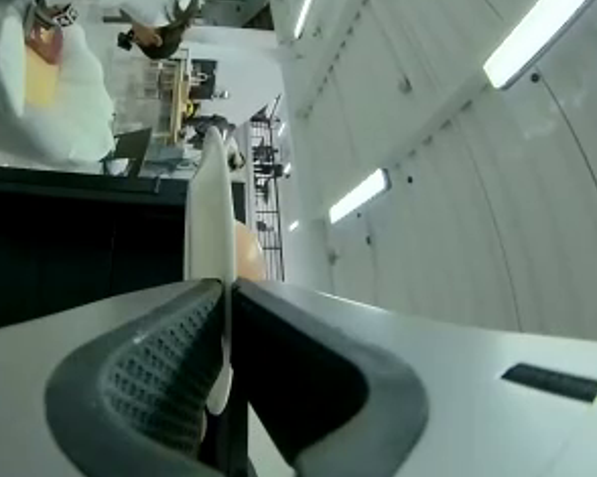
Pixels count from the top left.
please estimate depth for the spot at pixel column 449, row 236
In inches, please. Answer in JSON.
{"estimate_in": 98.0}

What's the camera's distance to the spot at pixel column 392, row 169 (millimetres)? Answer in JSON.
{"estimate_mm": 3111}

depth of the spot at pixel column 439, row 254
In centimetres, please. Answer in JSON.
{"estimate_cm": 260.7}

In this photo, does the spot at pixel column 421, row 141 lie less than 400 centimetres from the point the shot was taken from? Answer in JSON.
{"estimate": true}

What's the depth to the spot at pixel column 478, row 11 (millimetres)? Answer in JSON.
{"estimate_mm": 1835}

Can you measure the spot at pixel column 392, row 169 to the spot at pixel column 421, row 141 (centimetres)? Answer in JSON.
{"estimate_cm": 56.9}

